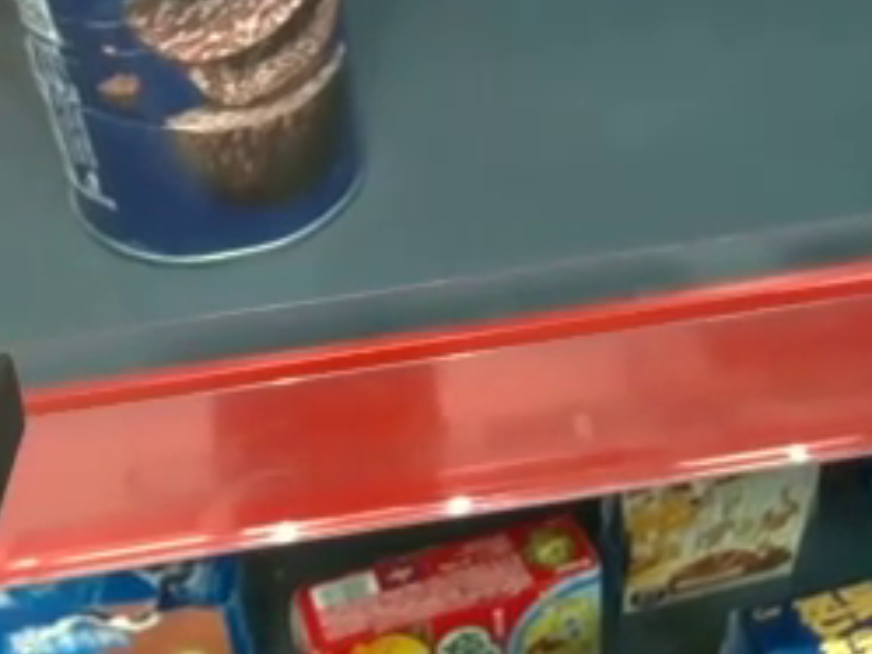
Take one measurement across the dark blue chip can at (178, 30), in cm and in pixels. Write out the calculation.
Real size ≈ 5.8 cm
Opposite edges: (28, 57), (342, 1)
Size in the image = √((342 - 28)² + (57 - 1)²) = 319 px
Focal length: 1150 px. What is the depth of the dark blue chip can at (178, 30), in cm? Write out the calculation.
Distance = focal length × real size / size in the image = 1150 × 5.8 / 319 = 20.9 cm
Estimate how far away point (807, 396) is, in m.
0.230
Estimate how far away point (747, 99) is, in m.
0.252
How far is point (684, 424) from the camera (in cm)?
23.0
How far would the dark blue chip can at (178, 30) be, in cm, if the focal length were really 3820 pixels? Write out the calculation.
Distance = focal length × real size / size in the image = 3820 × 5.8 / 319 = 69.5 cm
